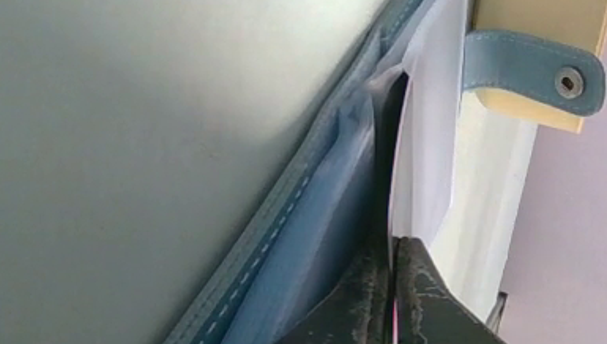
### the depth at the point at [573, 329] (cm)? Answer in a sentence.
The camera is separated from the point at [573, 329] by 68 cm.

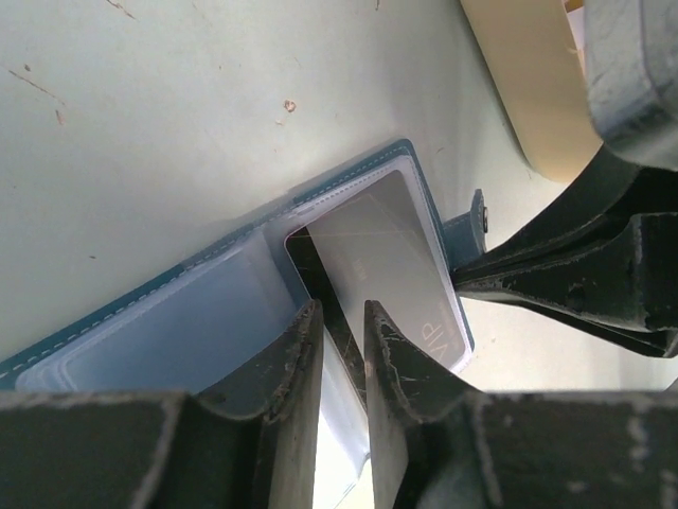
### the depth at the point at [2, 383] (cm)? Answer in a sentence.
The camera is separated from the point at [2, 383] by 11 cm.

